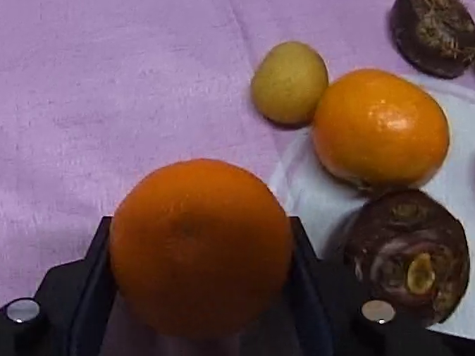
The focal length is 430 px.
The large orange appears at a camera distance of 9 cm.
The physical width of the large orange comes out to 4 cm.
